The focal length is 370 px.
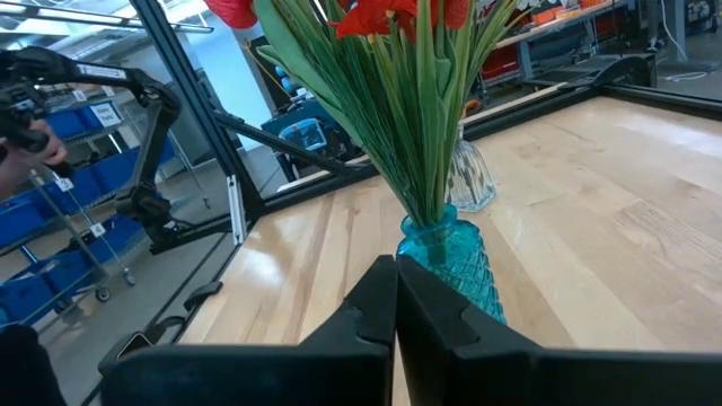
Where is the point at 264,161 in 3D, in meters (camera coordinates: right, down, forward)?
(-1.041, -0.463, 3.855)

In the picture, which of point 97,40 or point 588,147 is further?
point 97,40

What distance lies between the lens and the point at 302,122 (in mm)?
2749

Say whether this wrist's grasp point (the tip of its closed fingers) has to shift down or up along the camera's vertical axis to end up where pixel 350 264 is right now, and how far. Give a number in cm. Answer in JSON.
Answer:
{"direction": "down", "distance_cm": 5.8}

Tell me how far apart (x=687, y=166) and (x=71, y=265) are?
13.228ft

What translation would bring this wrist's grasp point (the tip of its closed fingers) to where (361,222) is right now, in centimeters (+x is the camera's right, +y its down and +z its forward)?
(-1.3, 0.8, 46.7)

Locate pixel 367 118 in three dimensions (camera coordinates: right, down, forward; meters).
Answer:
(0.002, -0.046, 0.195)

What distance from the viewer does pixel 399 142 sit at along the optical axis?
19.8 cm

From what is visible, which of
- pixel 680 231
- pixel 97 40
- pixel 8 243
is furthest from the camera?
pixel 97 40

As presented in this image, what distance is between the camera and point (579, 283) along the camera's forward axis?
304mm

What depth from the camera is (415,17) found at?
0.17 m

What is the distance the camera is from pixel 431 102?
0.600 feet

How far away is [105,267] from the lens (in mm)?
3426

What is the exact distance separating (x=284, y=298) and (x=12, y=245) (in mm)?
3531

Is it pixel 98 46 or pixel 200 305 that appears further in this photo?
pixel 98 46

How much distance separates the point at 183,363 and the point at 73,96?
4521 millimetres

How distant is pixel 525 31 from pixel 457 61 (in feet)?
10.46

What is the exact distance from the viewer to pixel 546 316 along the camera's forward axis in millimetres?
288

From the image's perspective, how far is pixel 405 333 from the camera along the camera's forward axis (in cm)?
8.7

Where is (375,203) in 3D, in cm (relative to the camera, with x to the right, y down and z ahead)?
(2.0, -0.4, 62.7)

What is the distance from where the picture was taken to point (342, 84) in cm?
18.6

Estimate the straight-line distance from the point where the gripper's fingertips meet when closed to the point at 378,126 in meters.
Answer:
0.10

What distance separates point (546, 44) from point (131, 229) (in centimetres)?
453.7

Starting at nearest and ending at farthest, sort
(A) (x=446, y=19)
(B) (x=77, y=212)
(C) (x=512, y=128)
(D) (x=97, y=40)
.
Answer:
1. (A) (x=446, y=19)
2. (C) (x=512, y=128)
3. (B) (x=77, y=212)
4. (D) (x=97, y=40)

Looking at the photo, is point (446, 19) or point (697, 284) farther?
point (697, 284)

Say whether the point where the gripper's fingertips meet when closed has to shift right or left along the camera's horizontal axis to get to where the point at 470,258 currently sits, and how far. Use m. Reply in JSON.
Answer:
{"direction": "right", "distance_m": 0.053}

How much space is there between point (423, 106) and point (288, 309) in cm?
33.0
